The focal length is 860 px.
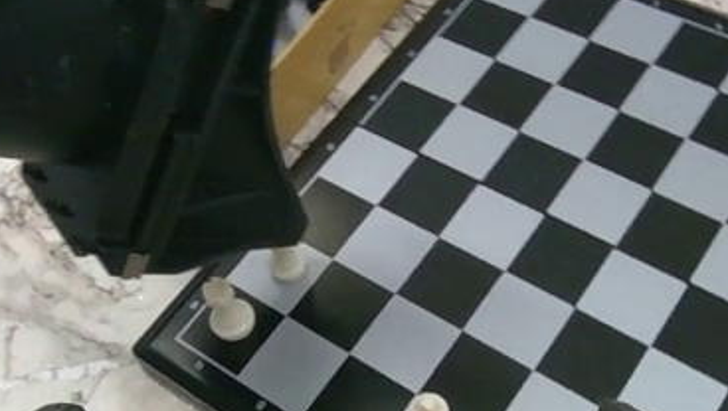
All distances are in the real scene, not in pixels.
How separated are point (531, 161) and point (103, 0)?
0.206 m

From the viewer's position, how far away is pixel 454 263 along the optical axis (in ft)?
1.144

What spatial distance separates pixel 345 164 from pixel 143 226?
0.154m

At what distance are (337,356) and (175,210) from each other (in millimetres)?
109

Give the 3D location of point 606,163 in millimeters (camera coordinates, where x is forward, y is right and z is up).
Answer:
(369, 103, 17)

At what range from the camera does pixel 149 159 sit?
0.234 m

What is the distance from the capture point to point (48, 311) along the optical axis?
0.378 meters

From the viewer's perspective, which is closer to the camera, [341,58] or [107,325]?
[107,325]

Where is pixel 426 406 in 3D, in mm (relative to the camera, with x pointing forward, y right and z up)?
(267, 20, -64)

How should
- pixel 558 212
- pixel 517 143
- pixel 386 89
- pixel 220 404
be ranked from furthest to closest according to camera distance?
1. pixel 386 89
2. pixel 517 143
3. pixel 558 212
4. pixel 220 404

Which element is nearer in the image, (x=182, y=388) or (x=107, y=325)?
(x=182, y=388)

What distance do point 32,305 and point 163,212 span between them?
0.169 m

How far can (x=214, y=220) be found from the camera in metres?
0.282

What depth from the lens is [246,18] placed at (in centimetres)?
23.2

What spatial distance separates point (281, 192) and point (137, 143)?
0.076 m

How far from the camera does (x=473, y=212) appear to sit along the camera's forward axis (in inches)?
14.26

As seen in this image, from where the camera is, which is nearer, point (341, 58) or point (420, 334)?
point (420, 334)

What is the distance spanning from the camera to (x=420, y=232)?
35.9 cm

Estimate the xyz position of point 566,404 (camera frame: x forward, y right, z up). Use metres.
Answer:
(0.308, 0.074, -0.073)

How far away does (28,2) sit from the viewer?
20.8cm

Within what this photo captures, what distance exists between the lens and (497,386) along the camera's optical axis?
1.034 feet

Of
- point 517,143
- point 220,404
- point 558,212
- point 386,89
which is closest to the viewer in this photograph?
point 220,404

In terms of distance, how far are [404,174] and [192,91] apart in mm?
156
